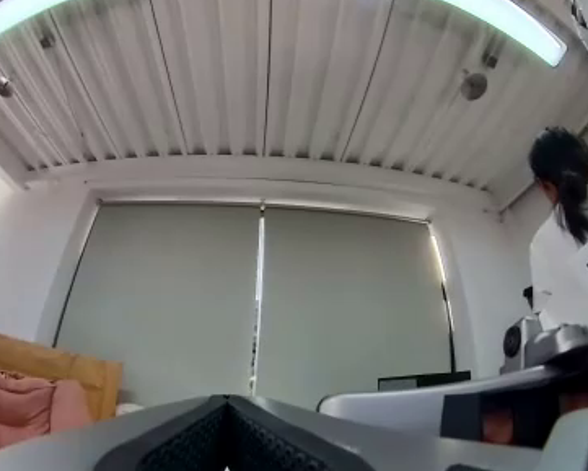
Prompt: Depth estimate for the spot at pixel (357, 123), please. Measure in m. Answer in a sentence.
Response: From where the picture was taken, the spot at pixel (357, 123) is about 2.085m away.

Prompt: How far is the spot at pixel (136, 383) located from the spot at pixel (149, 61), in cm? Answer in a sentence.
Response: Going straight from the spot at pixel (136, 383) to the spot at pixel (149, 61) covers 237.7cm.

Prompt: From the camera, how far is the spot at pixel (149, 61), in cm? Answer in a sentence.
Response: The spot at pixel (149, 61) lies at roughly 141.2cm from the camera.

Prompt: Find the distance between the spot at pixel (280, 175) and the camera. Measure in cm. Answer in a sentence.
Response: Seen from the camera, the spot at pixel (280, 175) lies at a depth of 228.1cm.

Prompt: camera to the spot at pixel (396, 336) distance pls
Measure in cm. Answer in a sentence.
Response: From the lens, the spot at pixel (396, 336) is about 190.4cm away.

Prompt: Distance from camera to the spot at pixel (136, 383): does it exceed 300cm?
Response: No.

